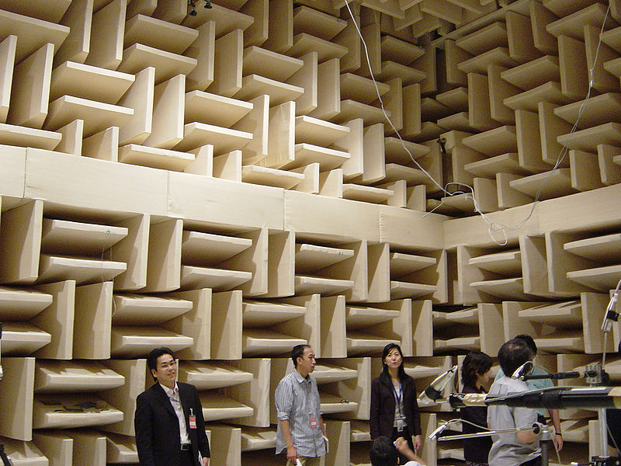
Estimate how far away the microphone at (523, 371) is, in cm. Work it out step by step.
Edges: (511, 377), (532, 362)
Actual span across the line of sight ~ 9.8 cm
Span in the image = sqrt((532 - 511)**2 + (377 - 362)**2) = 26 px
Focal length ~ 700 px
Distance = focal length * actual span / span in the image = 700 * 9.8 / 26 = 263.8 cm
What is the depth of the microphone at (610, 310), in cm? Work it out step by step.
Edges: (620, 280), (608, 332)
Actual span across the line of sight ~ 20.8 cm
Span in the image = sqrt((620 - 608)**2 + (332 - 280)**2) = 53 px
Distance = focal length * actual span / span in the image = 700 * 20.8 / 53 = 274.7 cm
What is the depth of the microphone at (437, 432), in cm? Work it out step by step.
Edges: (430, 440), (448, 422)
Actual span across the line of sight ~ 9.3 cm
Span in the image = sqrt((448 - 430)**2 + (440 - 422)**2) = 25 px
Distance = focal length * actual span / span in the image = 700 * 9.3 / 25 = 260.4 cm
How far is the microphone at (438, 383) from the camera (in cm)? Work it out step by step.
Edges: (419, 401), (457, 366)
Actual span across the line of sight ~ 18.5 cm
Span in the image = sqrt((457 - 419)**2 + (401 - 366)**2) = 52 px
Distance = focal length * actual span / span in the image = 700 * 18.5 / 52 = 249.0 cm
